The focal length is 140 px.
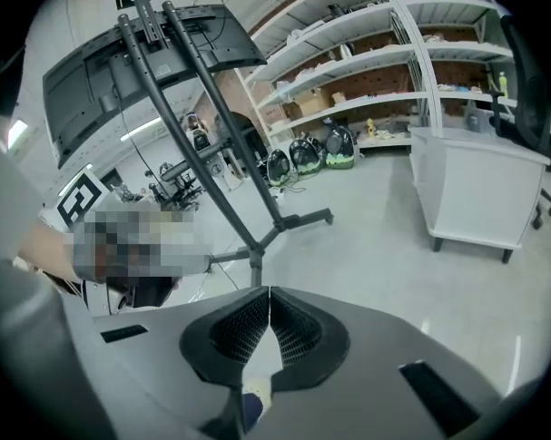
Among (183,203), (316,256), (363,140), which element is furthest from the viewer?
(183,203)

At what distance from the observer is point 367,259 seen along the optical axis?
52.6cm

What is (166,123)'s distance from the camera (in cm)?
34.5

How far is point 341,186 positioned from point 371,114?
138.4 centimetres

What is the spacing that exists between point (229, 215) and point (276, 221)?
27.8cm

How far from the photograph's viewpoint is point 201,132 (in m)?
1.825

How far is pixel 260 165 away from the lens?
1550mm

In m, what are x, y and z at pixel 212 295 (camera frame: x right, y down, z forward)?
(-0.357, 0.436, 0.697)

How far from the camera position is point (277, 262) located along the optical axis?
2.369ft

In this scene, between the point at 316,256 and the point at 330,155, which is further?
the point at 330,155

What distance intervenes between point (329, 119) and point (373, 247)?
1.336 m

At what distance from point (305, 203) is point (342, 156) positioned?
2.155 ft

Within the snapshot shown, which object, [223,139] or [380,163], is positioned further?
[380,163]

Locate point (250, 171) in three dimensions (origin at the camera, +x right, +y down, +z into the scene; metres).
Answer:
(-0.110, -0.222, 0.597)

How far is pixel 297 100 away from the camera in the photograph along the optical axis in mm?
1268

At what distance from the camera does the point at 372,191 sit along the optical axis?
85.9 centimetres

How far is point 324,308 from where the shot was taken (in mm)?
70

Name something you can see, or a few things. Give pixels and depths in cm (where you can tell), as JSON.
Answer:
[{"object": "stand", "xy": [222, 140], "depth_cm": 53.4}, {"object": "white cabinet", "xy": [479, 190]}, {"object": "dark screen", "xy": [103, 68]}]
